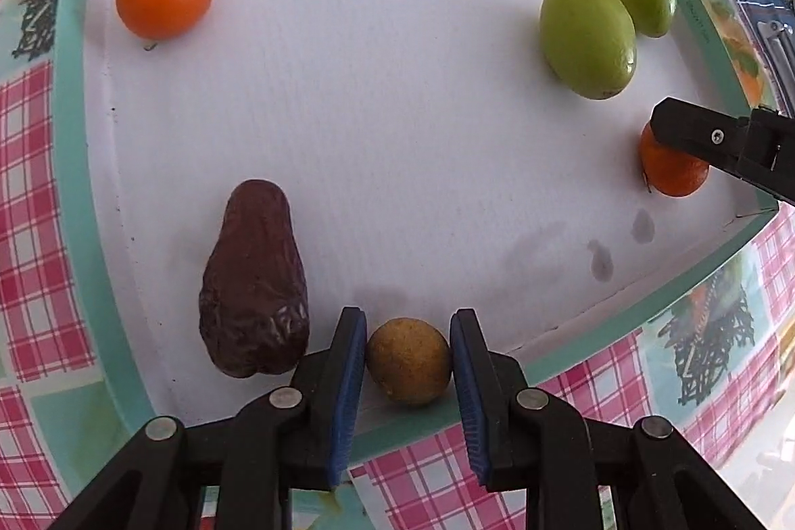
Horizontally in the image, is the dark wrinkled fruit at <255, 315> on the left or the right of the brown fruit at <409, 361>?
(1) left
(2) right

(1)

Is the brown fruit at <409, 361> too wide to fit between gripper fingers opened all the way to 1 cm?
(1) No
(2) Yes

(2)

